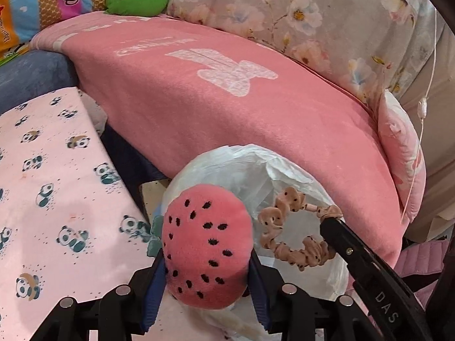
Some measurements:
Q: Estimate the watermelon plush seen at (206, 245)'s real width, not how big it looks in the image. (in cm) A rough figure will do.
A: 5 cm
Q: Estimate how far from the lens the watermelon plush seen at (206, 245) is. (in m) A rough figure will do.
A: 0.10 m
